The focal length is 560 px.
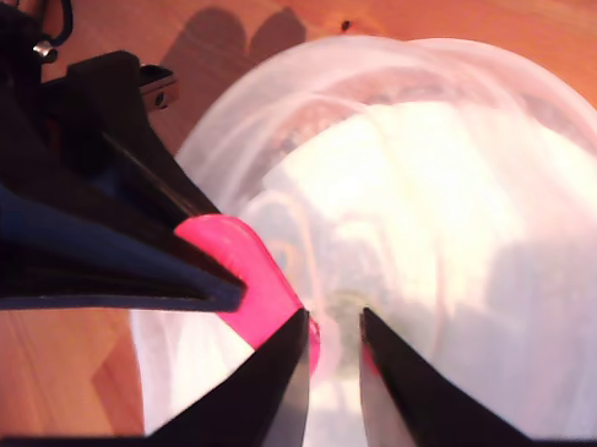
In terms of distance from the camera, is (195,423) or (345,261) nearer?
(195,423)

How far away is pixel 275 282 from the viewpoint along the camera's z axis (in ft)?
0.505

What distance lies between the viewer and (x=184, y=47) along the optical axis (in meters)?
0.382

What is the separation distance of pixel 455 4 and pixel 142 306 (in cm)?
19.8

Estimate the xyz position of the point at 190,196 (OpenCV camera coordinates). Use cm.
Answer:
(-3.1, -0.8, 16.4)

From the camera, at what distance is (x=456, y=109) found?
219 millimetres

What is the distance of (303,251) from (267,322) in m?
0.091

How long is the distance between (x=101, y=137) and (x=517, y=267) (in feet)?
0.471

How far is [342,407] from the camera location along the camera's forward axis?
0.705 ft

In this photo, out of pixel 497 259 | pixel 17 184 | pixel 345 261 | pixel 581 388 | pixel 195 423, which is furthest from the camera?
pixel 345 261

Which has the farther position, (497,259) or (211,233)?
(497,259)

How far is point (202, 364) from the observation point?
25.9 centimetres

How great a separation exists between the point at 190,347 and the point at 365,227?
10.3cm

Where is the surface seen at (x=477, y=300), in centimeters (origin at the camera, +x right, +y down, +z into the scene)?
(6.4, 2.8, 19.8)

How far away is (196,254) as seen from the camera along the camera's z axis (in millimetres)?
152

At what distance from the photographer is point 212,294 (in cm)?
15.3

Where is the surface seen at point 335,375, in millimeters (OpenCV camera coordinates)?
(14, 60, 220)

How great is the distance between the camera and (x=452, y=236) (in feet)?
0.688

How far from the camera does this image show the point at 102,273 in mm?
159

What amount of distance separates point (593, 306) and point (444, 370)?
0.055 m

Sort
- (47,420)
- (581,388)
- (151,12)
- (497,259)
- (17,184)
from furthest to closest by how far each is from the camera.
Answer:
(151,12) > (47,420) > (497,259) > (581,388) > (17,184)

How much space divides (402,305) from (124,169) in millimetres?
113

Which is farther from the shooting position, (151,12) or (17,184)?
(151,12)
